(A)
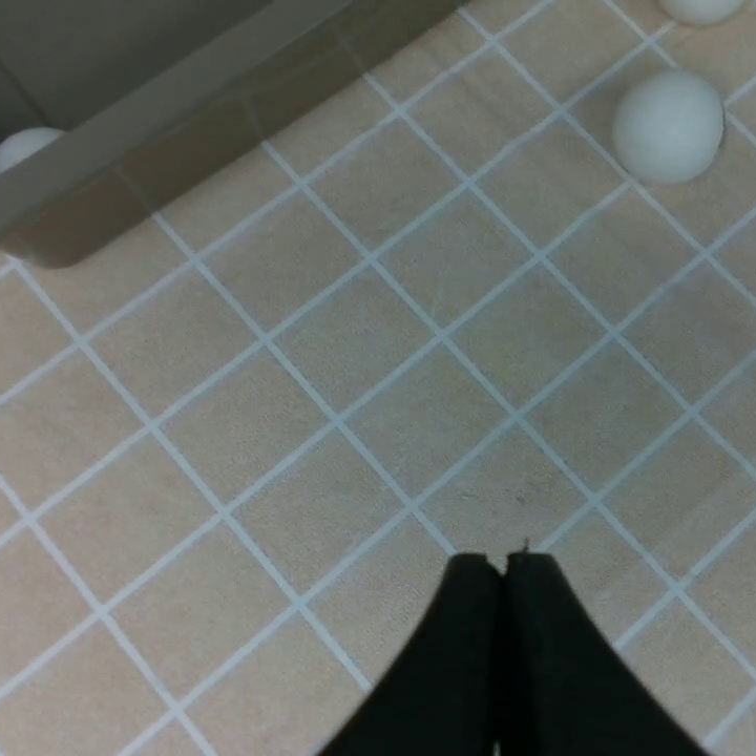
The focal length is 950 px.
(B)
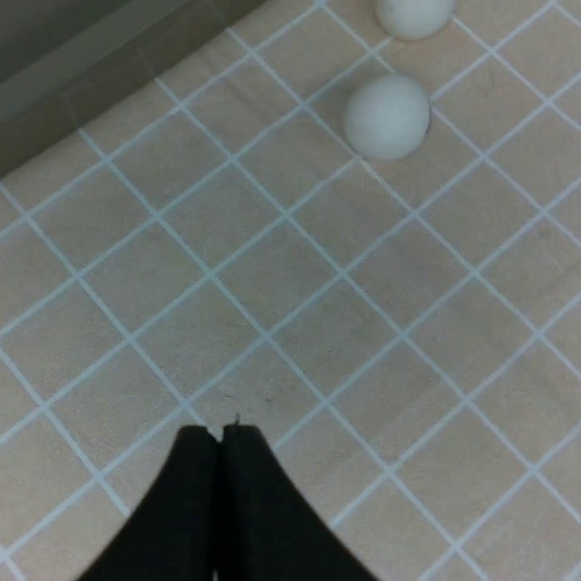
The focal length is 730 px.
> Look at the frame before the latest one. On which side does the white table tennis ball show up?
right
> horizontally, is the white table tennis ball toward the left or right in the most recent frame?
right
